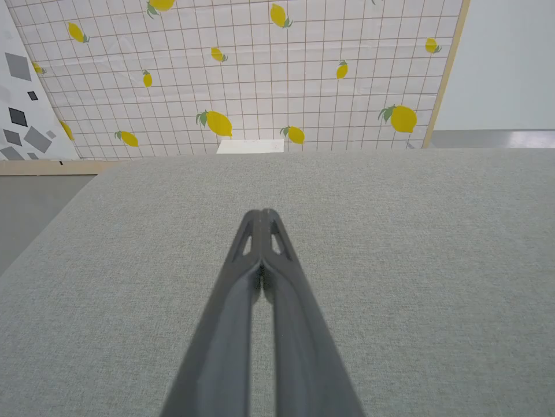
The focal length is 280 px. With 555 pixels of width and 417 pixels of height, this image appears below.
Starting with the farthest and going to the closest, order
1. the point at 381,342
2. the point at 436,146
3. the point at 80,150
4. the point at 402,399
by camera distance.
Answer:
the point at 436,146
the point at 80,150
the point at 381,342
the point at 402,399

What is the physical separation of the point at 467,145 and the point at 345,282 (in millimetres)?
1173

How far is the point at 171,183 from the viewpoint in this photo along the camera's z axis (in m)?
0.38

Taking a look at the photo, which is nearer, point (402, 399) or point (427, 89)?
point (402, 399)

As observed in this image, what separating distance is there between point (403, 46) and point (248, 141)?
518 millimetres

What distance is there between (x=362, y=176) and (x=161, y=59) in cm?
72.6

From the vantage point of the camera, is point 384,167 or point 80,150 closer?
point 384,167

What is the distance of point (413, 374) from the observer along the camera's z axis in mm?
197

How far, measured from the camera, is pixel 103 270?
0.887ft

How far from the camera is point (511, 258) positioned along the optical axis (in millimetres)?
265

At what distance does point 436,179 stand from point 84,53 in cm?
97.6

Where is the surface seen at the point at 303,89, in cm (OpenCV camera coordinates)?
(7.6, -35.9, 84.2)

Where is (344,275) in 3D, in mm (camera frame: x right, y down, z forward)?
(58, 58, 254)

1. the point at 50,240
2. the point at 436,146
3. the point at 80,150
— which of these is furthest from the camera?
the point at 436,146

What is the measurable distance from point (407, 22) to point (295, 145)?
449 mm

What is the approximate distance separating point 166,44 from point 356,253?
807 mm

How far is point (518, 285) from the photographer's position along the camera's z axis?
24.4 centimetres

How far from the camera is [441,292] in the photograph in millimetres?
240

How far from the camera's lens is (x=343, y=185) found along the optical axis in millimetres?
360

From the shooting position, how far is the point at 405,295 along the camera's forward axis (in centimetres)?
23.9

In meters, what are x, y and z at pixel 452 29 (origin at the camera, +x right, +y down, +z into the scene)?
(0.458, -0.468, 0.741)

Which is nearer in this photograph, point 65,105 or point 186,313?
point 186,313

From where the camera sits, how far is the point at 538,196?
33.4cm
